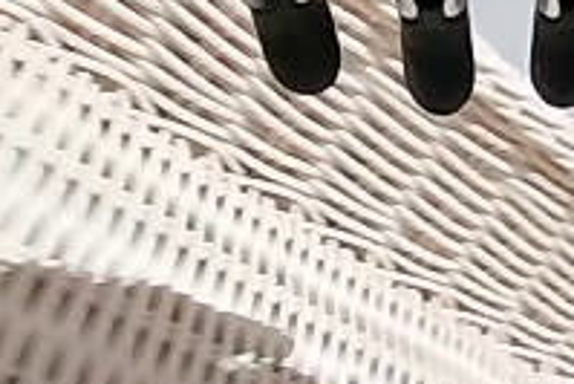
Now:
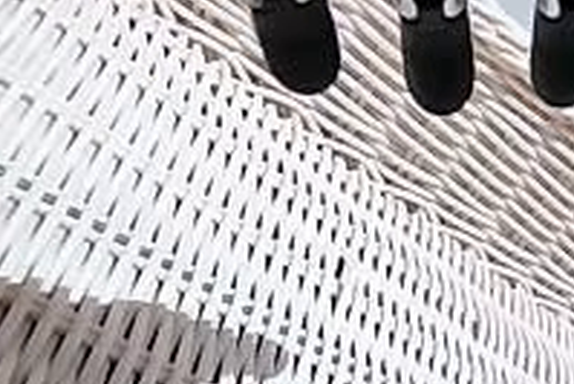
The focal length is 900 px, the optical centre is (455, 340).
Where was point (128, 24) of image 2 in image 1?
[100, 128]
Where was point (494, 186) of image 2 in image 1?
[516, 267]
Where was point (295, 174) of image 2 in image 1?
[297, 283]
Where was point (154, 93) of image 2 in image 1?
[133, 214]
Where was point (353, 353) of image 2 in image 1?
out of view
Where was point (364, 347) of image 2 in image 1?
out of view
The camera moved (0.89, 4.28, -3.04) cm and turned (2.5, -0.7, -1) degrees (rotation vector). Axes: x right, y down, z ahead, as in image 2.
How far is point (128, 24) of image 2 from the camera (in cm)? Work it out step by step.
In image 1: (100, 128)
Lens distortion: small
With the camera's turn undone = (100, 128) rotated by (-2.5, 0.7, 1) degrees = (119, 164)
Shift in y = 164 − 24 = 140 px
Pixels from centre = 164 − 340 = -176 px
Depth = (focal length × move down − pixels from centre × move ahead) / shift = (900 × 4.28 − (-176) × (-3.04)) / 140 = (3852 − 535.04) / 140 = 3316.96 / 140 = 23.7 cm
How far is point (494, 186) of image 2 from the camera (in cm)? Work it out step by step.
In image 1: (516, 267)
Lens distortion: small
With the camera's turn undone = (516, 267) rotated by (-2.5, 0.7, 1) degrees = (528, 308)
Shift in y = 308 − 186 = 122 px
Pixels from centre = 308 − 340 = -32 px
Depth = (focal length × move down − pixels from centre × move ahead) / shift = (900 × 4.28 − (-32) × (-3.04)) / 122 = (3852 − 97.28) / 122 = 3754.72 / 122 = 30.8 cm
